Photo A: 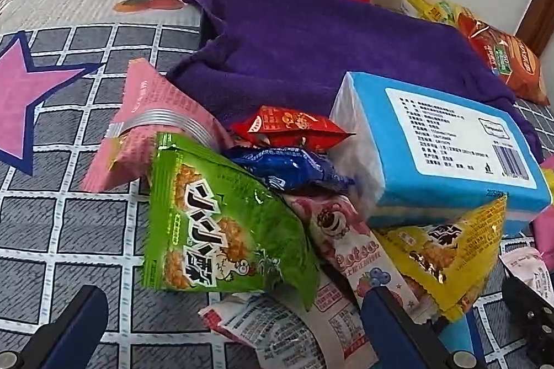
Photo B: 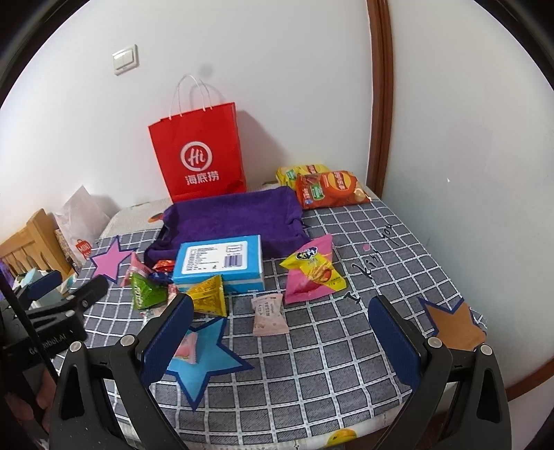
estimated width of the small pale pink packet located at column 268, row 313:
4.7 cm
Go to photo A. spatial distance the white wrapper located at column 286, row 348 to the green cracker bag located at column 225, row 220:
5.7 cm
